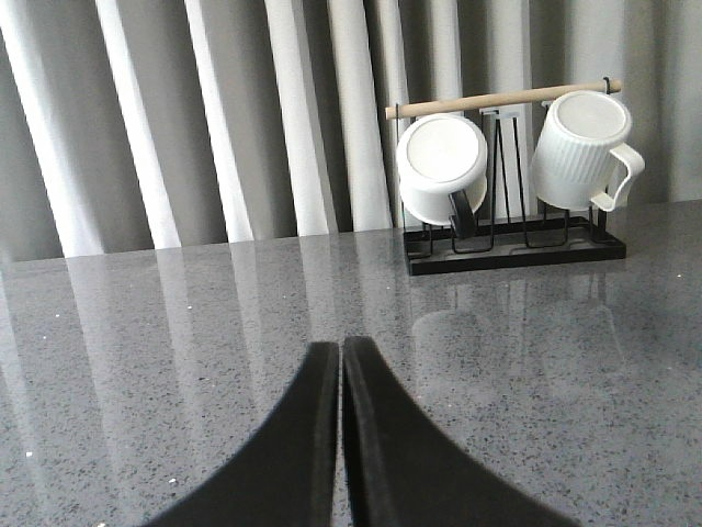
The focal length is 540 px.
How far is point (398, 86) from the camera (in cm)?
72.4
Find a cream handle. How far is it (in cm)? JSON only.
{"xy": [632, 159], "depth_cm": 50.4}
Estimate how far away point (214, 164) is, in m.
0.817
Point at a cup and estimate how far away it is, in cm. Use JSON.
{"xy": [581, 148], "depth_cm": 51.4}
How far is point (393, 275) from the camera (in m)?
0.596
